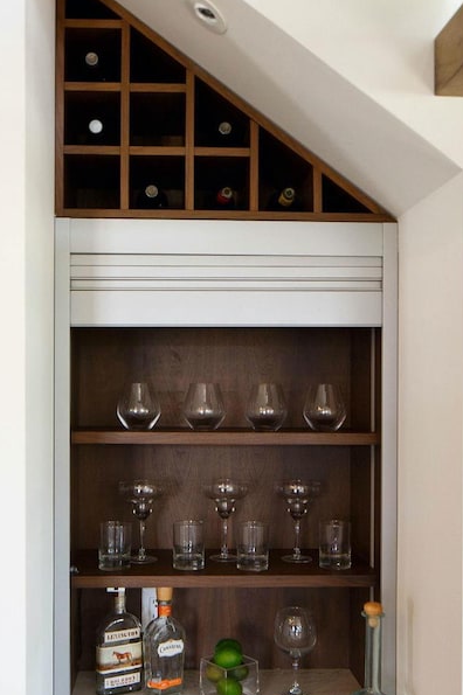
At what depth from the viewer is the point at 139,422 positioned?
1.95 m

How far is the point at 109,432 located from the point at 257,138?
2.57 ft

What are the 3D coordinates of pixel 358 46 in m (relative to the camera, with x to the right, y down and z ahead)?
(0.23, -0.55, 1.47)

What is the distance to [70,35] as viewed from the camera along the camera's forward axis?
75.3 inches

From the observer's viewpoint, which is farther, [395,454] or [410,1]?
[395,454]

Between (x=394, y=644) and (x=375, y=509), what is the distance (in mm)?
308

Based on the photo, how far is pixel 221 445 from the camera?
2.08 meters

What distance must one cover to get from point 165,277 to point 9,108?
0.57 m

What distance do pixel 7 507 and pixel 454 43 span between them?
112cm

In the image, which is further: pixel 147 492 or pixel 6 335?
pixel 147 492

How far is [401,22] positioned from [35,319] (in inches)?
34.8

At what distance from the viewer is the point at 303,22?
146 centimetres

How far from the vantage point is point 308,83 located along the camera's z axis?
5.16 ft

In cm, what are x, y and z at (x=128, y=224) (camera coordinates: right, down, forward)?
(-24, -29, 185)

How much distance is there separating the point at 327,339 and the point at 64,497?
2.79 feet

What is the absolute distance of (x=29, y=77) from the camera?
147cm

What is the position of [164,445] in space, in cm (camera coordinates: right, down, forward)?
(-18, 27, 214)

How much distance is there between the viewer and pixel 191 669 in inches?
85.1

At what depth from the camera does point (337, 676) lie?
212 cm

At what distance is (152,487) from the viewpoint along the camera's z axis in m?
2.03

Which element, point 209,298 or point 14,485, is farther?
point 209,298
